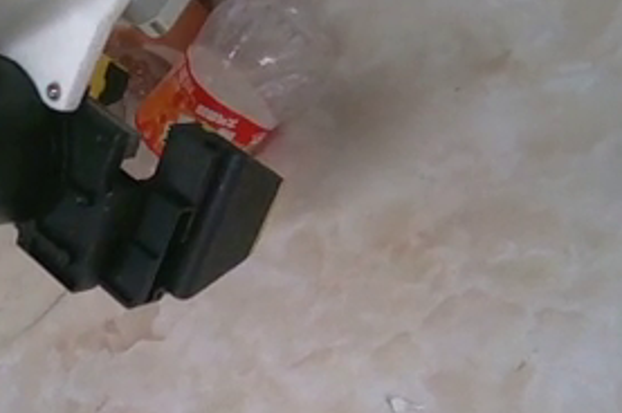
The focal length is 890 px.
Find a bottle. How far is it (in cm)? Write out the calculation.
Pixel: (252, 70)
Endpoints: (187, 50), (281, 123)
Apparent size = √((281 - 187)² + (123 - 50)²) = 119 px
Physical size ≈ 5.9 cm
Distance from the camera = focal length × physical size / apparent size = 890 × 5.9 / 119 = 44.1 cm
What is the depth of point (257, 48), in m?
0.445
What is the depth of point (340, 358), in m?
0.388
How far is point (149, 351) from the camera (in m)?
0.458
